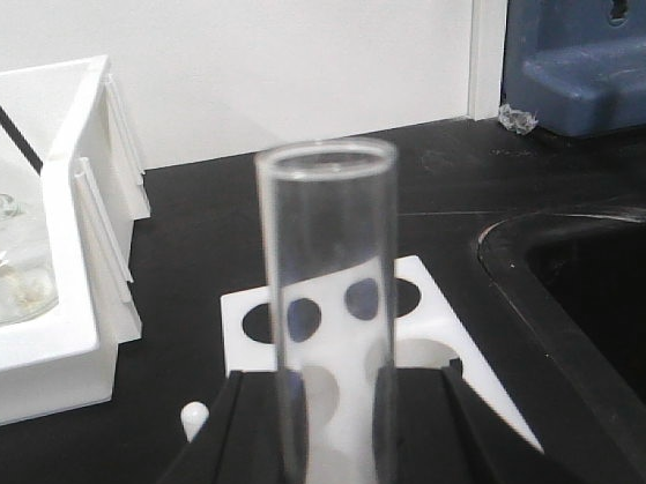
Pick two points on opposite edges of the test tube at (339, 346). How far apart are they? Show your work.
True size ≈ 2.0 cm
Edges: (276, 346), (393, 346)
Size in pixels = 393 − 276 = 117 px
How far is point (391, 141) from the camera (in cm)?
51.8
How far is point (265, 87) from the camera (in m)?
0.495
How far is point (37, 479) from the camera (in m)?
0.255
